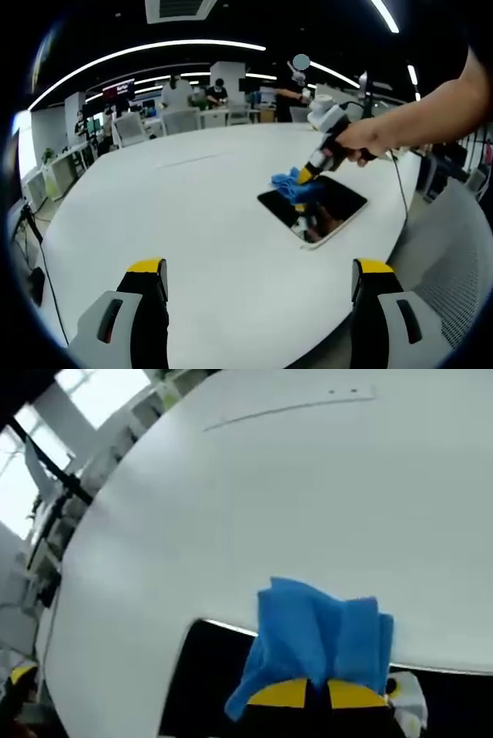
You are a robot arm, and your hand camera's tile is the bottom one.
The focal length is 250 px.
The 3D distance between the cleaning cloth located at <318, 639> and pixel <102, 526> comes to fifty centimetres.
The 3D distance between pixel <128, 527> and pixel <398, 473> comes to thirty-seven centimetres.
The 3D distance between pixel <352, 384> and pixel <259, 422> comes to fifteen centimetres.
The 3D distance between pixel <316, 471> and pixel <376, 414> comes to twelve centimetres.
